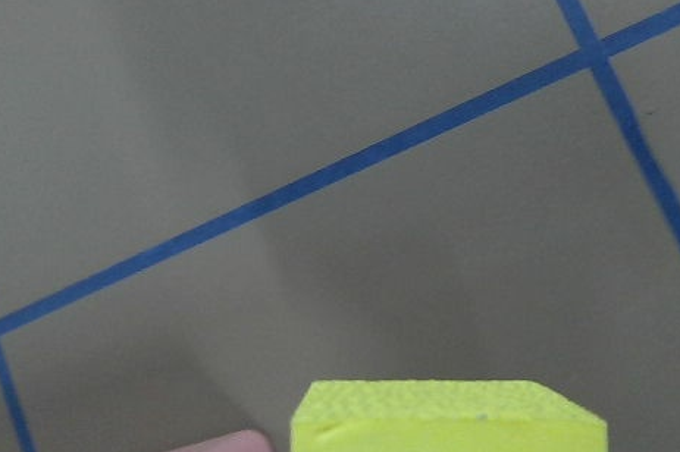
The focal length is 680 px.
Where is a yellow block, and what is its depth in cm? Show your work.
Pixel: (386, 445)
Endpoints: (291, 446), (605, 446)
Span in the image = 605 - 291 = 314 px
Physical span ≈ 5.9 cm
Depth = focal length * physical span / span in the image = 680 * 5.9 / 314 = 12.8 cm
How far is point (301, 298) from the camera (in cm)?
37.1
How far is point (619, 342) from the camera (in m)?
0.329
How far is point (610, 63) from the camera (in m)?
0.337
